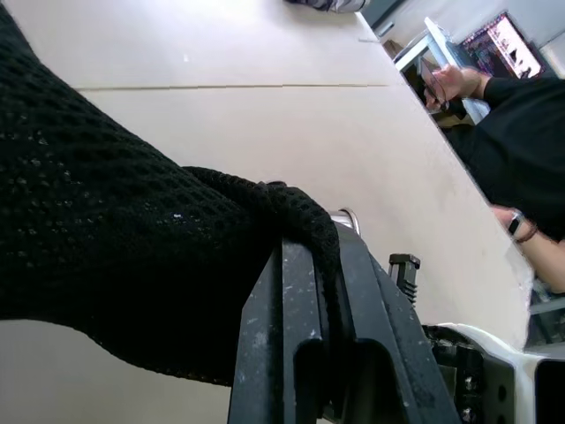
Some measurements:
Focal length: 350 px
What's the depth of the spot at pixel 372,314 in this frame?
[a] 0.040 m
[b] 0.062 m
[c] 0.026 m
[b] 0.062 m

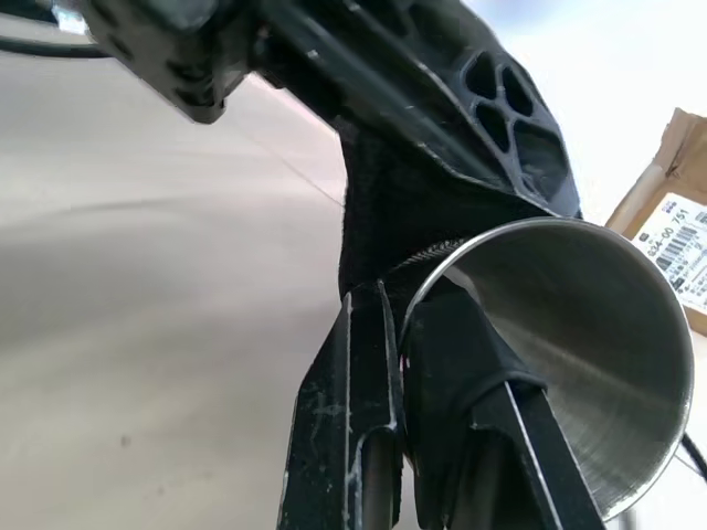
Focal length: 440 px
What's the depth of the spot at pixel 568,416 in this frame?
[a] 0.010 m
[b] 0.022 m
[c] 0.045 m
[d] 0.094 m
[d] 0.094 m

